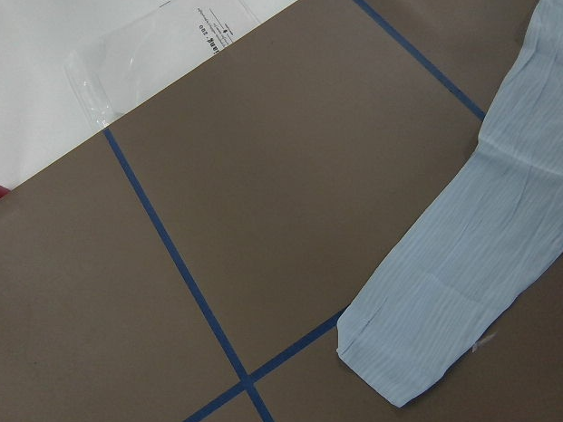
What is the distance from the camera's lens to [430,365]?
42.7 cm

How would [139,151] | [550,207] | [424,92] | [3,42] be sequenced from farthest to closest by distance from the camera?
[3,42], [139,151], [424,92], [550,207]

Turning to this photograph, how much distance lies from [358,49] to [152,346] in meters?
0.46

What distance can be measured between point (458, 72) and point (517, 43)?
0.08 m

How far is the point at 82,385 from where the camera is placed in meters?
0.49

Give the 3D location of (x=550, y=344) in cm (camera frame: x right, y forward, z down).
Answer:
(26.7, 41.7, 13.3)

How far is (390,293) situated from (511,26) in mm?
381

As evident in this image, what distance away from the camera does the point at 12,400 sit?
1.622ft

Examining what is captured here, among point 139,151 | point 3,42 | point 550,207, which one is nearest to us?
point 550,207

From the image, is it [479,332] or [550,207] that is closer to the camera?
[479,332]

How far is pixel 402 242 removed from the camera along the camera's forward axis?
0.47m

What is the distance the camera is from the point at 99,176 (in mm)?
577

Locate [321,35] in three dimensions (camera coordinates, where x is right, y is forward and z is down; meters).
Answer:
(0.056, 0.588, -0.245)

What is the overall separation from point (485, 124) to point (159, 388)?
0.49m

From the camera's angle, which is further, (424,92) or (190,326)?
(424,92)

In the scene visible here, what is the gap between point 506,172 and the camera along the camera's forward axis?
0.48 metres

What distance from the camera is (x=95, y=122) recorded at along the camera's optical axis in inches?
28.94

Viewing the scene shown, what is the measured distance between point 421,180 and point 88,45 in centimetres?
67.3

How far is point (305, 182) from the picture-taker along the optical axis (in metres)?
0.52

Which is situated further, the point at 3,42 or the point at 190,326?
the point at 3,42

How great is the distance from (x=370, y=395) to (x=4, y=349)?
44.3 centimetres

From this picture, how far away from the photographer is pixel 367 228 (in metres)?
0.49

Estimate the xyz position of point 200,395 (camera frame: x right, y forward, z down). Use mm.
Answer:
(-88, 460, 202)
